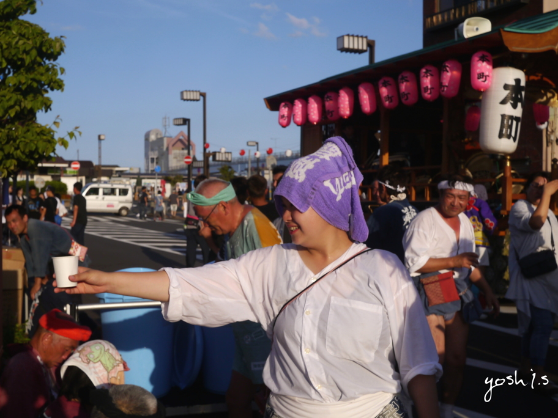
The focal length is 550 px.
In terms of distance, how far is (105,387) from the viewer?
3294mm

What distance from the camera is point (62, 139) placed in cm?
911

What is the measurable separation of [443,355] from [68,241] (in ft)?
13.0

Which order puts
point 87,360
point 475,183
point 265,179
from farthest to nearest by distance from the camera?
point 475,183 → point 265,179 → point 87,360

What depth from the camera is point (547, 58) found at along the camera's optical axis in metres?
11.1

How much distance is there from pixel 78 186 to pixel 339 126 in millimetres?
6981

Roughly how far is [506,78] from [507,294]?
223 inches

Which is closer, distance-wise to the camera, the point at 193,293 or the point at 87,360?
the point at 193,293

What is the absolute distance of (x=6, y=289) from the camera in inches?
228

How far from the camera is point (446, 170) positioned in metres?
11.7

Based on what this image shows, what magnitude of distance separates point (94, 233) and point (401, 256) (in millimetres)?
20486

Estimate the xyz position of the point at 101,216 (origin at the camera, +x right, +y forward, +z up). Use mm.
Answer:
(-11483, 35532, -494)

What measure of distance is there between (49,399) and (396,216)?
2849 millimetres

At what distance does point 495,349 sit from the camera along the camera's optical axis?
6.41 meters

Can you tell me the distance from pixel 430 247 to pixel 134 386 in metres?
2.40

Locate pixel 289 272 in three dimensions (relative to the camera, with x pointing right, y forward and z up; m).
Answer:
(0.04, 2.04, -0.23)

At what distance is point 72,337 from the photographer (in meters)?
3.52

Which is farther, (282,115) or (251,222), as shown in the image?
(282,115)

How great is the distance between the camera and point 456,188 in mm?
4273

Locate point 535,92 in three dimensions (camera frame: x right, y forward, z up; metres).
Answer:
(5.53, 12.04, 2.52)

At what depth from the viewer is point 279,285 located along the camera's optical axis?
6.72 ft

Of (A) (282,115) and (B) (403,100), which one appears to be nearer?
(B) (403,100)

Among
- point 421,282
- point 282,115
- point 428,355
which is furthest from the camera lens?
point 282,115
